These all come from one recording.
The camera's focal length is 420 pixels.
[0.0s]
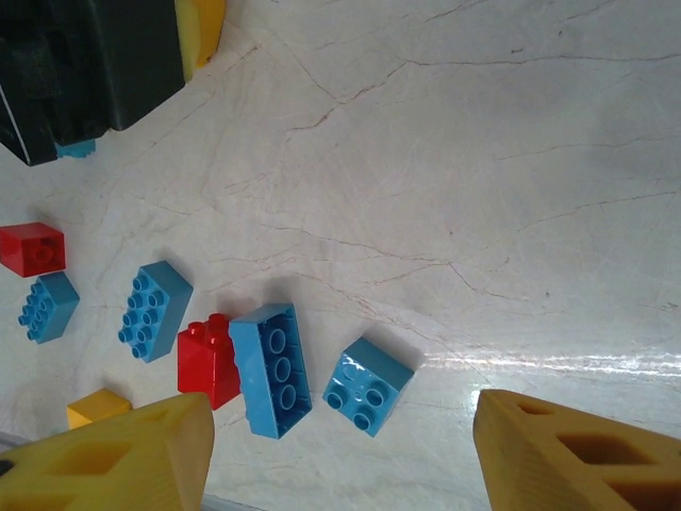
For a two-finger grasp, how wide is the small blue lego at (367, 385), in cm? Approximately 3.2 cm
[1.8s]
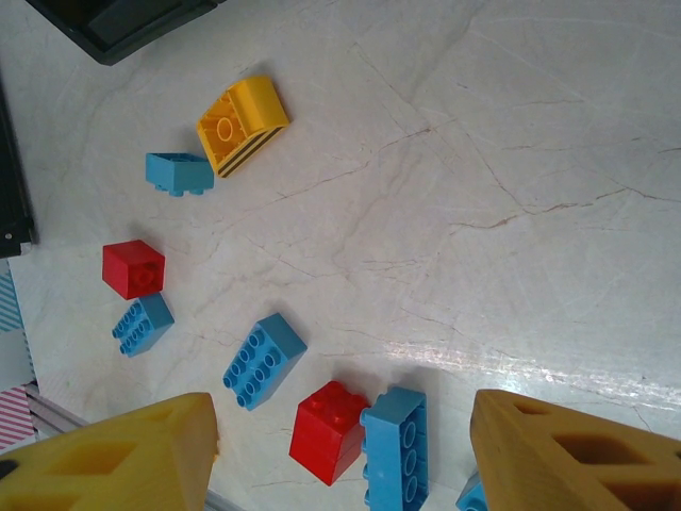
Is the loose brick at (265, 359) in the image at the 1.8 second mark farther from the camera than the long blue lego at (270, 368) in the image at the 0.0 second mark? Yep
